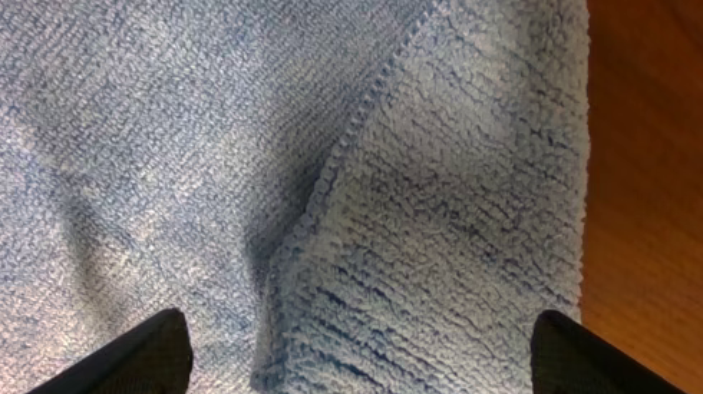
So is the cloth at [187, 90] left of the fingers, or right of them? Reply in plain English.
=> Confirmed: left.
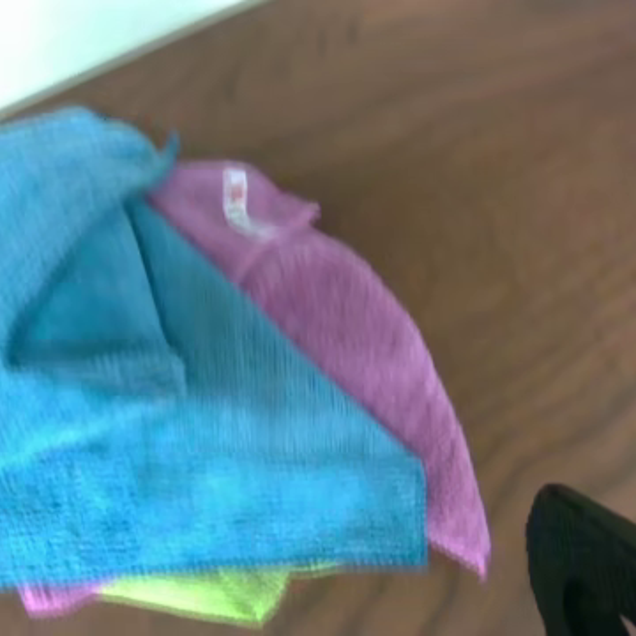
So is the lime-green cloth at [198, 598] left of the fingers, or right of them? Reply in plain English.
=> Confirmed: left.
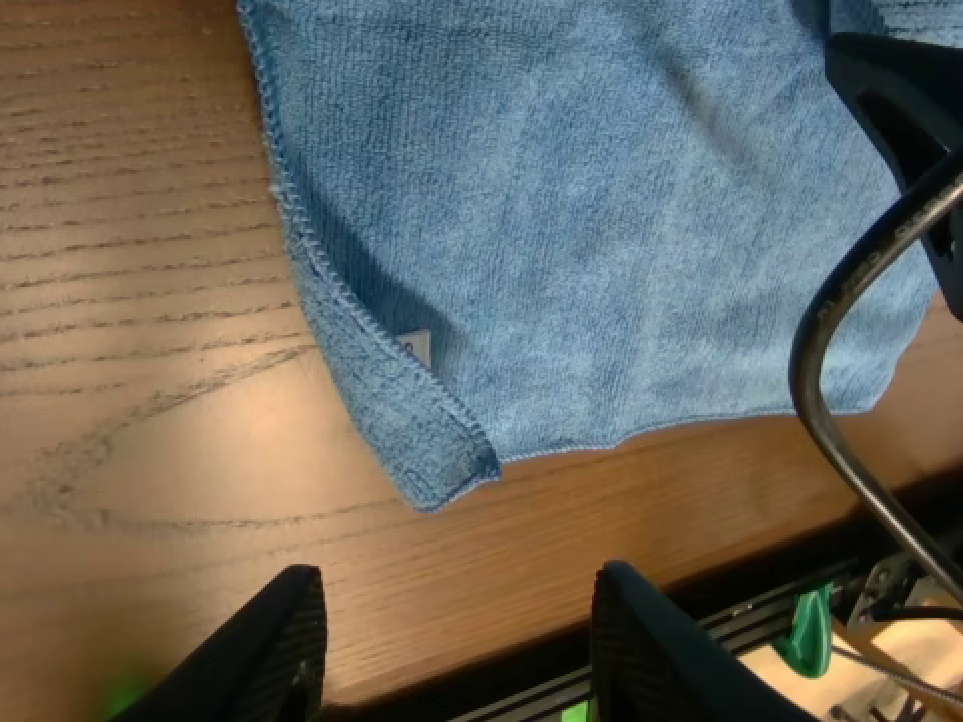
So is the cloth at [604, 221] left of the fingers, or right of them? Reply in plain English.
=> Confirmed: right.
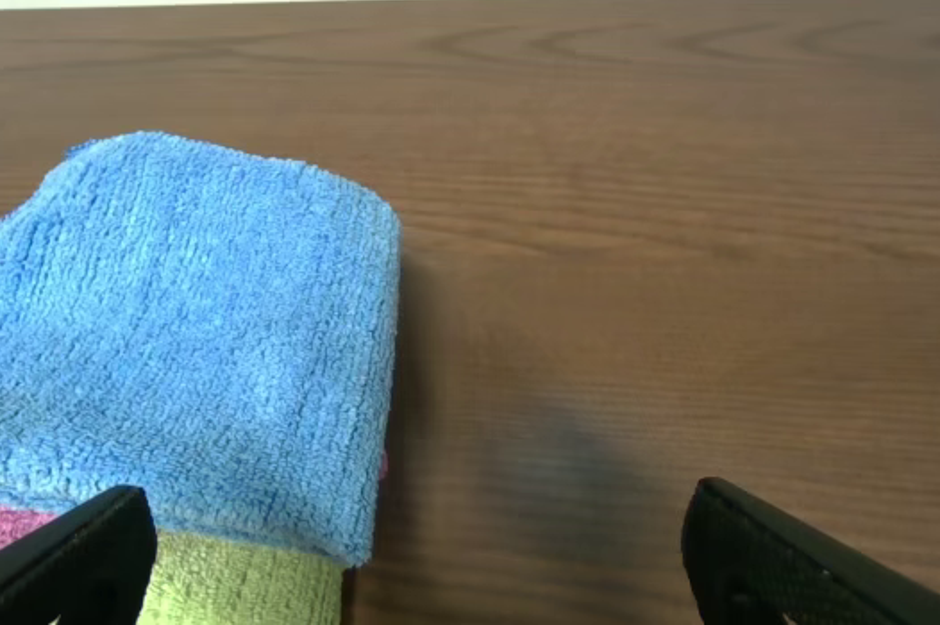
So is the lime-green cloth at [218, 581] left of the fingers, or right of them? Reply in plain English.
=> Confirmed: left.
